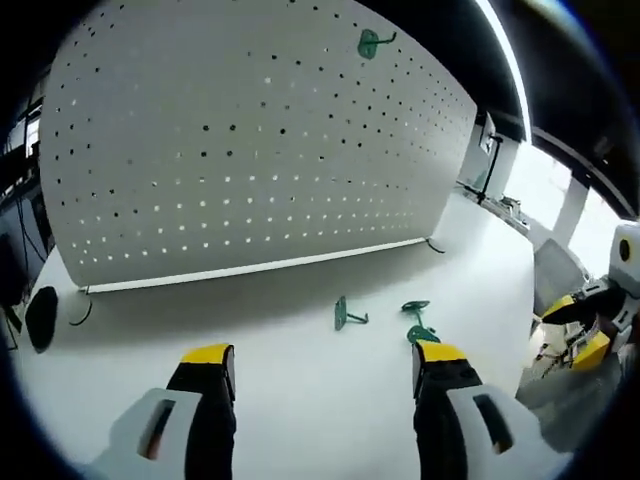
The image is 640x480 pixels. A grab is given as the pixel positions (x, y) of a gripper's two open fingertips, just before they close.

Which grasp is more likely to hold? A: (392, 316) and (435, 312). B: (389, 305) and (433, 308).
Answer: B

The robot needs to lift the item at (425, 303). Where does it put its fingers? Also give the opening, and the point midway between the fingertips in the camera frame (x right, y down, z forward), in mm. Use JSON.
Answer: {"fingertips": [[391, 308], [432, 308]], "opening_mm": 74, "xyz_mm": [128, 87, 267]}

